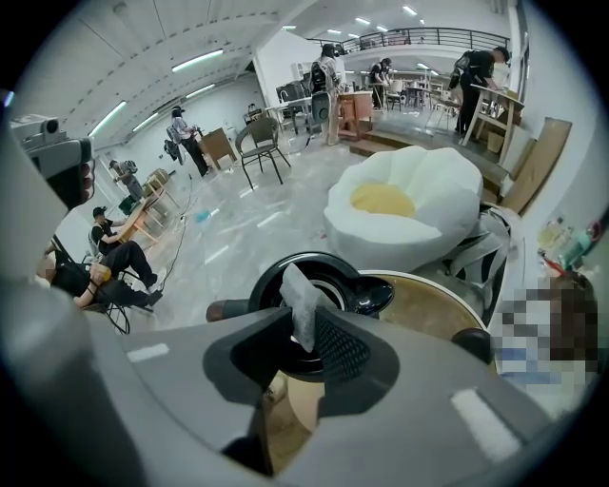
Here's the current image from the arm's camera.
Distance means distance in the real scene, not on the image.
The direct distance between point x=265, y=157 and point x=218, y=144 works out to 1.15 meters.
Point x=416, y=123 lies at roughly 1.65 meters from the camera.
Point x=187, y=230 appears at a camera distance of 1.44 meters.
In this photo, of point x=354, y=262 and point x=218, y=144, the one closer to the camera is point x=354, y=262.
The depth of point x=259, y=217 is 1.27 meters.
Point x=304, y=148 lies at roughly 2.20 meters from the camera.
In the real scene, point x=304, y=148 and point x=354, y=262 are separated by 2.23 meters, point to point.
